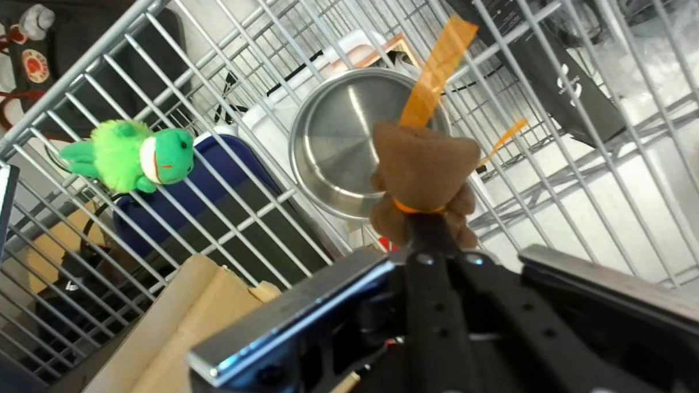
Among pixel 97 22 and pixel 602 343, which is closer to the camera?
pixel 602 343

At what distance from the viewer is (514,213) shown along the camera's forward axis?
30.4 cm

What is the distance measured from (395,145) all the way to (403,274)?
0.055 meters

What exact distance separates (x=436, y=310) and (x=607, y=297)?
0.047 metres

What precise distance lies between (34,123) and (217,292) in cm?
17.2

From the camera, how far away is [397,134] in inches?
6.31

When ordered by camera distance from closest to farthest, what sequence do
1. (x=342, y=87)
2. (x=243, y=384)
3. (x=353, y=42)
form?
1. (x=243, y=384)
2. (x=342, y=87)
3. (x=353, y=42)

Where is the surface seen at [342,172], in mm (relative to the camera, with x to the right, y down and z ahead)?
(-4, -15, 262)

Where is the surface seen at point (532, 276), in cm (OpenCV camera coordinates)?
(5.2, 2.3, 12.0)

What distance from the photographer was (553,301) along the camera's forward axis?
0.371 ft

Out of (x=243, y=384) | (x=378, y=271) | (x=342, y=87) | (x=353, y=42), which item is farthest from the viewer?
(x=353, y=42)

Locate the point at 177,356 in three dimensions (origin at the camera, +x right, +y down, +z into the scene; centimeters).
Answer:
(-11.2, 10.5, 27.8)

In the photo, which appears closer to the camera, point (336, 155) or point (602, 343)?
point (602, 343)

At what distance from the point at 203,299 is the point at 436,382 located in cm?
27.2

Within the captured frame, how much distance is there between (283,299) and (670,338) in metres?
0.089

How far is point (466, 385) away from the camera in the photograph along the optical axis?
2.80 inches

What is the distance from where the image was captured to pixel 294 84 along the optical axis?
2.197 ft

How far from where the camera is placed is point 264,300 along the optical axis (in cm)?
35.0

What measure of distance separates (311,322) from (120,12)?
98.6cm

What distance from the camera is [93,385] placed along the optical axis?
0.233m

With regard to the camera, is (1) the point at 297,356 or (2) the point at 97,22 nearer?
(1) the point at 297,356

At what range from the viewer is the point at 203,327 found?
0.300 m

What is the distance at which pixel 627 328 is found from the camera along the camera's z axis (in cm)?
10.0
